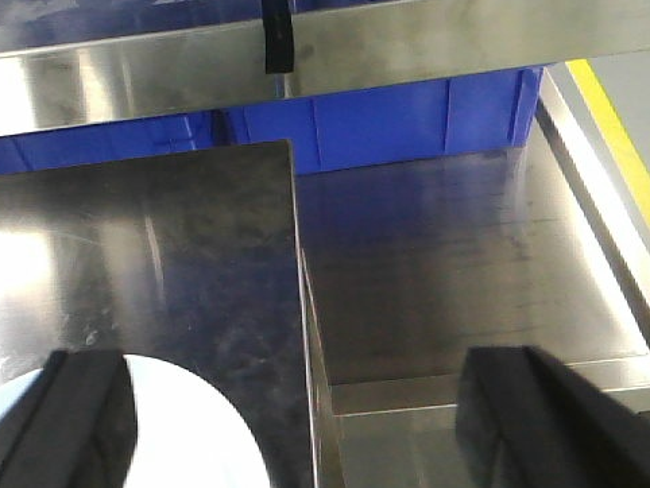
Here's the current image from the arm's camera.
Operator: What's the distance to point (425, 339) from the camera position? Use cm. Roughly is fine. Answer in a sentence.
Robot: Its depth is about 86 centimeters.
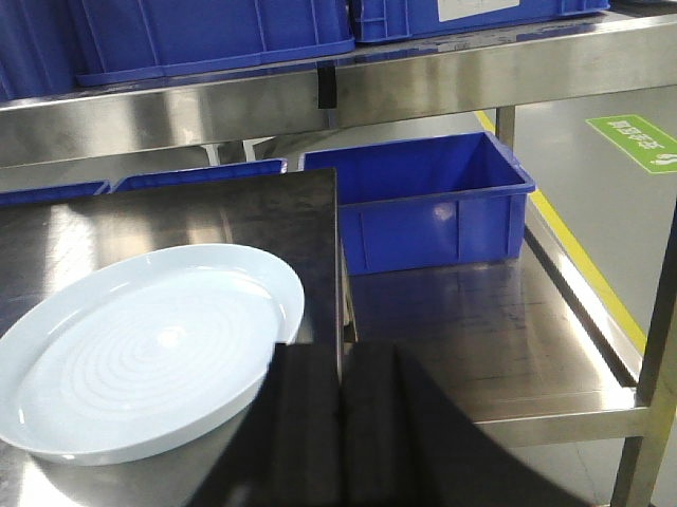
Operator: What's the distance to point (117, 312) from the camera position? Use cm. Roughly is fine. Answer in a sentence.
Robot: Its depth is about 37 centimeters.
